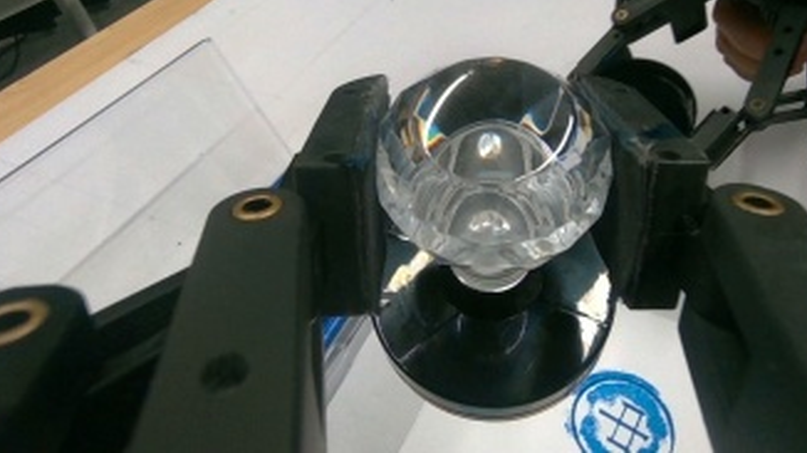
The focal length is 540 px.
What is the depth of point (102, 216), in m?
0.239
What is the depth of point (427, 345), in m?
0.103
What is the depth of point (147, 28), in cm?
49.5
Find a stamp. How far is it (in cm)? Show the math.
Position in the image: (617, 422)
Edge pixels: (570, 412), (667, 412)
Span in pixels = 667 − 570 = 97 px
Actual span ≈ 3.9 cm
Distance = focal length × actual span ÷ span in pixels = 540 × 3.9 ÷ 97 = 21.7 cm
